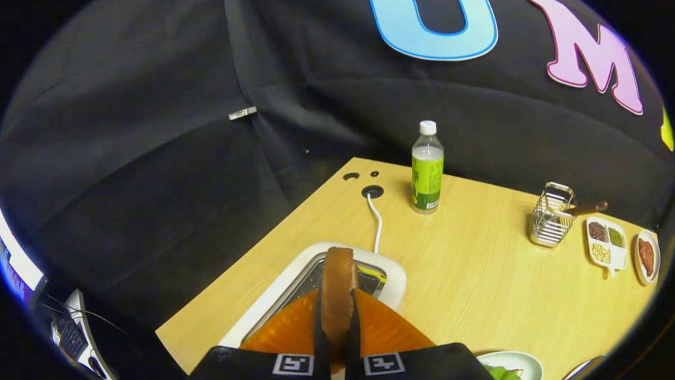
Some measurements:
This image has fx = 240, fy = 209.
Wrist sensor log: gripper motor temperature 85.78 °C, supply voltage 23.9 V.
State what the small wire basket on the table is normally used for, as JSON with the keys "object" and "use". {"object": "small wire basket", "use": "holding or serving food or small items"}
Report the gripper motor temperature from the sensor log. The gripper motor temperature is 85.78 °C.
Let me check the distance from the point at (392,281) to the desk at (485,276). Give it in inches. It comes to 9.9in.
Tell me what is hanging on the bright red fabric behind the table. The fabric is actually black, and large colourful letters are hanging on it.
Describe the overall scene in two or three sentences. A gripper with orange fingers holds a brown item above a light wooden table set against black fabric. Various containers and dishes are spread across the tabletop, some of them holding food. Large colourful letters hang on the fabric behind the table.
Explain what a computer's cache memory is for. Cache memory keeps frequently used data close to the processor so it can be accessed more quickly.
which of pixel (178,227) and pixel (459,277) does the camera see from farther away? Pixel (178,227) lies farther out.
